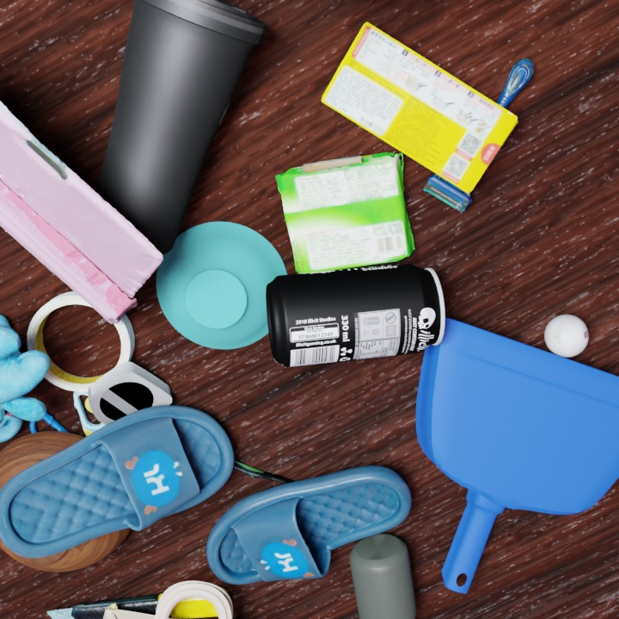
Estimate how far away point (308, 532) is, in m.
0.73
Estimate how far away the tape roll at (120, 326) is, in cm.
73.0
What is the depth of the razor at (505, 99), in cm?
69.1
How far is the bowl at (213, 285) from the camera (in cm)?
70.8
